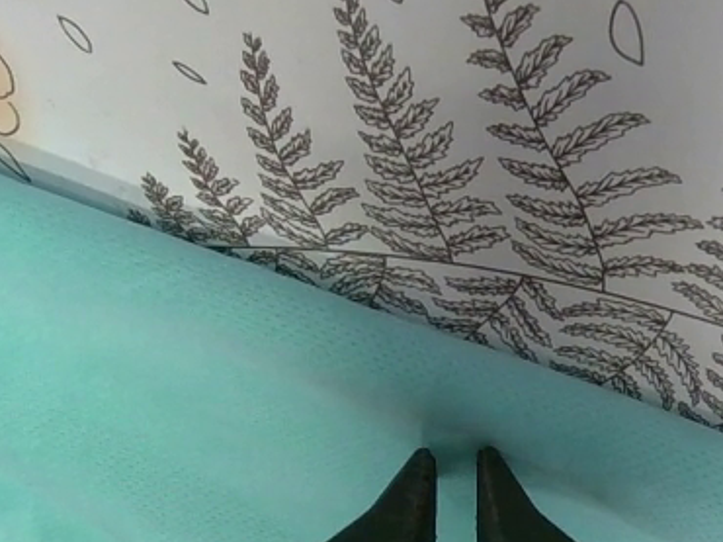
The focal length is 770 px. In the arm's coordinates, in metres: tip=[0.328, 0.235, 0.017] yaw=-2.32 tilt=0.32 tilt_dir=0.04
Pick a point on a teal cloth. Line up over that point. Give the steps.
Teal cloth: at (85, 400)
Spot straight below the gripper: (461, 444)
Error right in the image ≈ -0.084 m
Error up in the image ≈ -0.003 m
Image right, in the arm's axes = (cos(yaw), sin(yaw)) = (cos(-2.32), sin(-2.32)) = (-0.681, -0.732)
Image up, in the arm's axes = (-sin(yaw), cos(yaw)) = (0.732, -0.681)
Move = error right × image right + error up × image up = -0.084 × (-0.681, -0.732) + (-0.003) × (0.732, -0.681) = (0.055, 0.064) m
Goal = tip + move = (0.328, 0.235) + (0.055, 0.064) = (0.383, 0.299) m
Distance to move = √(0.055² + 0.064²) = 0.084 m
Already lined up (within 0.02 m)? 0.084 ≥ 0.02, so no
